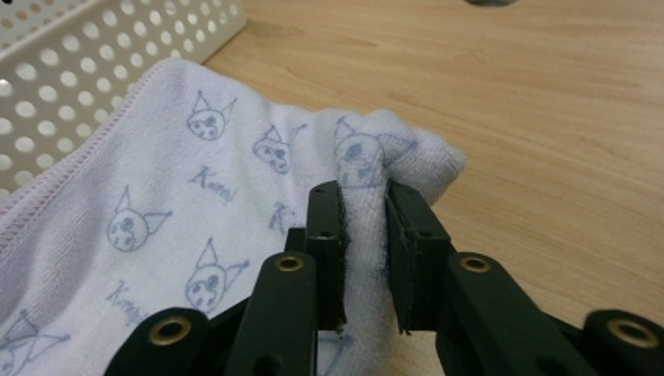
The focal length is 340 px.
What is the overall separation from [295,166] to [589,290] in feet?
0.440

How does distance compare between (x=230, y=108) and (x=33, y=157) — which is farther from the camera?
(x=33, y=157)

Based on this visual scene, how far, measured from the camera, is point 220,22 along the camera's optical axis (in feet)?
0.954

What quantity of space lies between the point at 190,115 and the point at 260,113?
3.7 cm

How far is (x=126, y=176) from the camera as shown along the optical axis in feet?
0.481

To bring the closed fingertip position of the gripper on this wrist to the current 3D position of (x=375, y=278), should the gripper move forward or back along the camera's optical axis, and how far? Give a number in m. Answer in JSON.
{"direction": "back", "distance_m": 0.025}

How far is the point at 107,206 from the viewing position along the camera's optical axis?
0.456 feet

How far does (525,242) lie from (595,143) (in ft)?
0.260

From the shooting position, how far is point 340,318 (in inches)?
3.18

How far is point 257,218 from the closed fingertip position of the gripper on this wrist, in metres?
0.036

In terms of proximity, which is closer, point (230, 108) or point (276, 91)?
point (230, 108)

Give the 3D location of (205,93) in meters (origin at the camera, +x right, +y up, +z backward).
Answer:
(-0.062, 0.048, -0.169)

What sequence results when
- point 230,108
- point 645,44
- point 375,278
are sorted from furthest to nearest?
point 645,44 > point 230,108 > point 375,278

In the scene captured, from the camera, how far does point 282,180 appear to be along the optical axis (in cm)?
12.9

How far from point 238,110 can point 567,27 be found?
9.92 inches

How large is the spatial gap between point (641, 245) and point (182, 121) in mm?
218

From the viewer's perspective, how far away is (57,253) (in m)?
0.124

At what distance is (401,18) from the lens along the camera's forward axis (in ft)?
0.955

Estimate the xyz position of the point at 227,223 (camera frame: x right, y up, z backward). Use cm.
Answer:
(-3.7, -1.2, -12.3)

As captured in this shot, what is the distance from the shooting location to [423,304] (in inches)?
3.01

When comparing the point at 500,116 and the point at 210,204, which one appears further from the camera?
the point at 500,116

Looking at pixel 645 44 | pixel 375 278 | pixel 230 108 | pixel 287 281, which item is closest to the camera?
pixel 287 281

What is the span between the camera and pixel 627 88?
207mm

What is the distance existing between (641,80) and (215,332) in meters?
0.276

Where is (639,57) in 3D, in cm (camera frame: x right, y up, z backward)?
(20.2, 8.6, -22.1)

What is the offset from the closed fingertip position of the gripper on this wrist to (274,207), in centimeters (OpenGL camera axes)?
(-2.9, 0.2, -0.9)

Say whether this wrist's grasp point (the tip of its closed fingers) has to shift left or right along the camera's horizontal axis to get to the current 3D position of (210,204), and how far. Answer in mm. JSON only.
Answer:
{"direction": "left", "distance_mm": 56}
